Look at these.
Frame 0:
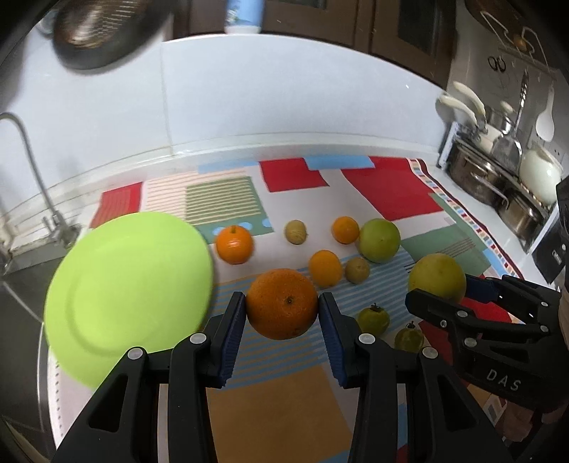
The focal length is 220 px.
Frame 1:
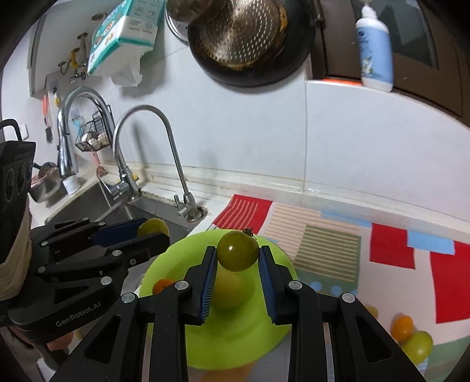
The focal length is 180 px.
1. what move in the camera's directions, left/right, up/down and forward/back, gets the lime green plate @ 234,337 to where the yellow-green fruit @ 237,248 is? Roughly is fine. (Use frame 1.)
right 0 centimetres, up 13 centimetres, back 6 centimetres
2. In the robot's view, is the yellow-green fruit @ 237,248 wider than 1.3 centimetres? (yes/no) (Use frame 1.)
yes
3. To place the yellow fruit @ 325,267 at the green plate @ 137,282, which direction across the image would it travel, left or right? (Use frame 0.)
left
